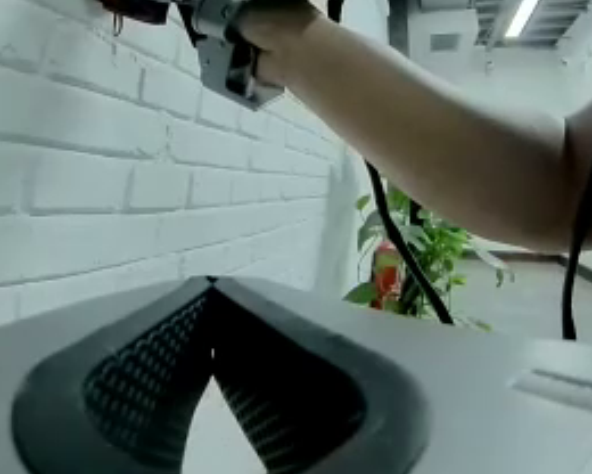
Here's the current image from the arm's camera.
shallower of the surface at column 338, row 288 and the surface at column 46, row 53:
the surface at column 46, row 53
depth margin the surface at column 262, row 238 over the surface at column 274, row 17:
572 mm
the surface at column 103, row 178 camera distance:
332 mm
camera range to the surface at column 354, row 92:
231 mm
the surface at column 449, row 48 z-depth:
3846 mm
